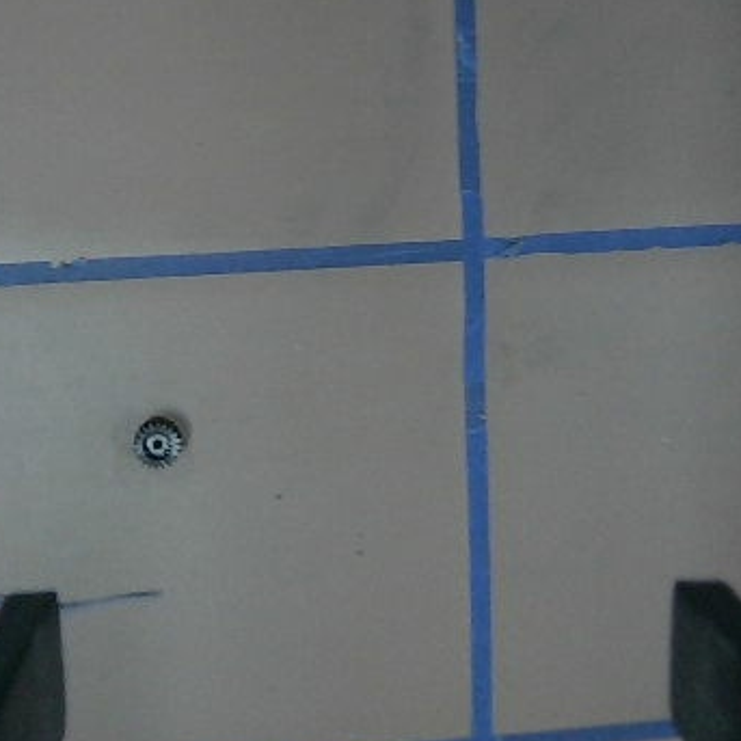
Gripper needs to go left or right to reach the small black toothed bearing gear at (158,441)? left
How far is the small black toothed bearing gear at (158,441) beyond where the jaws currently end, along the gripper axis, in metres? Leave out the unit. 0.290
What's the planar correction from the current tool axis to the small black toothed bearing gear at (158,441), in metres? left 0.070, down 0.063
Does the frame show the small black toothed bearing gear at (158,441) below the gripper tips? no
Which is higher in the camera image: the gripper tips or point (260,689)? the gripper tips
